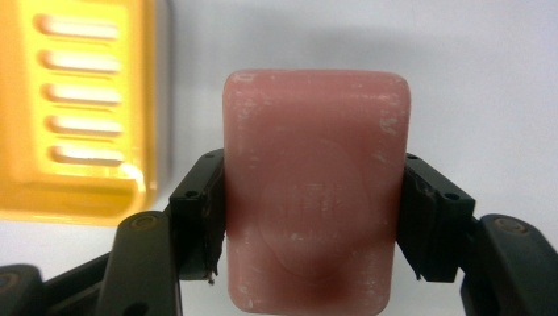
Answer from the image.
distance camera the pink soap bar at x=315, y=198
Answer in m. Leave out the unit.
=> 0.071
